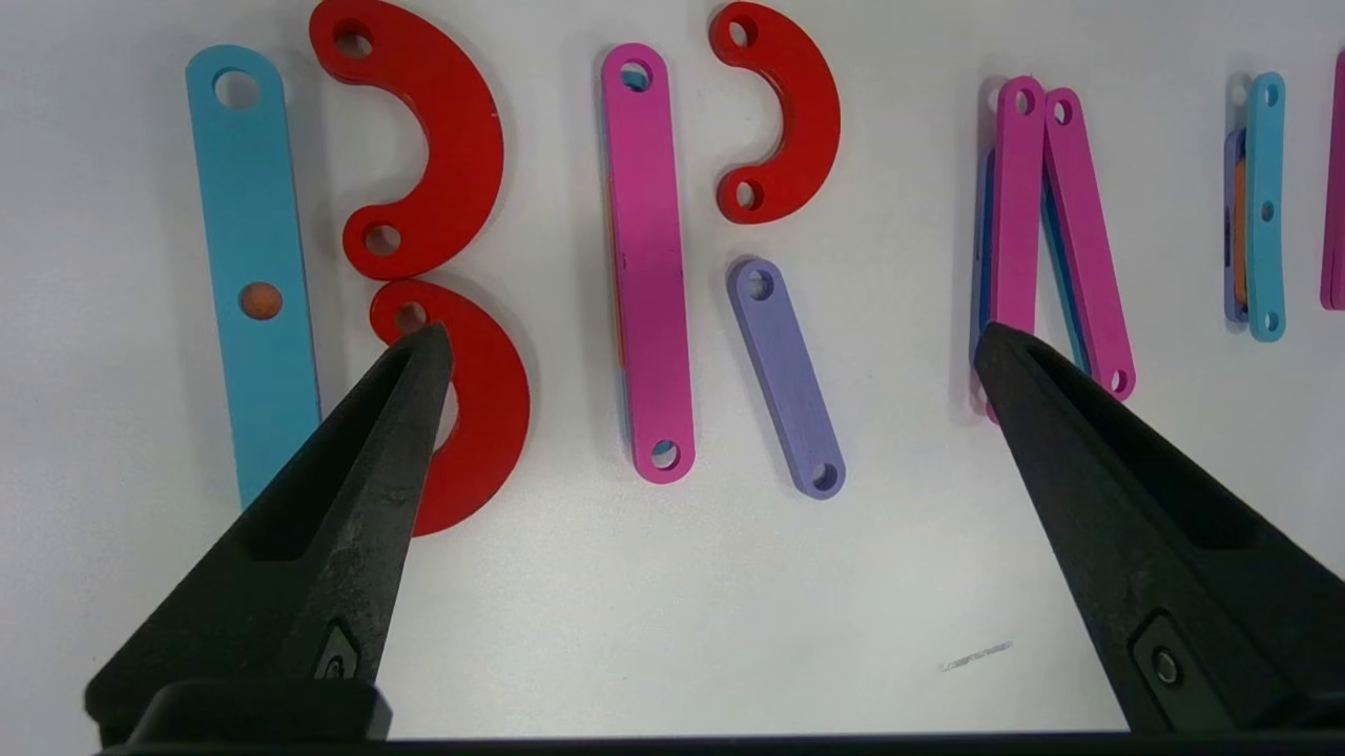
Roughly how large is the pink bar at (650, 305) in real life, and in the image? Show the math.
Actual size ≈ 13.2 cm
Edges: (632, 45), (663, 482)
Size in the image = sqrt((663 - 632)^2 + (482 - 45)^2) = 438 px
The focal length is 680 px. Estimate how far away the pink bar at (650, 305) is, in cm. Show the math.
Depth = focal length * actual size / size in the image = 680 * 13.2 / 438 = 20.5 cm
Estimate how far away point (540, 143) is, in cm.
19.8
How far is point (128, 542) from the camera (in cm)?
17.1
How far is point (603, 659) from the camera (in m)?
0.220
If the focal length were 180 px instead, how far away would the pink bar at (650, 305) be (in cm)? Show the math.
Depth = focal length * actual size / size in the image = 180 * 13.2 / 438 = 5.4 cm
